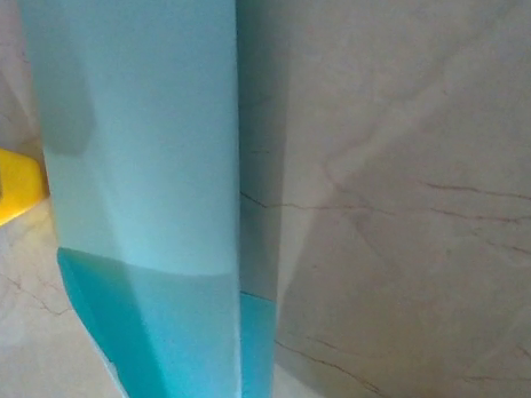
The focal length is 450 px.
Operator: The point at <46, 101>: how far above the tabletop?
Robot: It's 0 in up.
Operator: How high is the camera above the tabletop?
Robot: It's 3 in up.
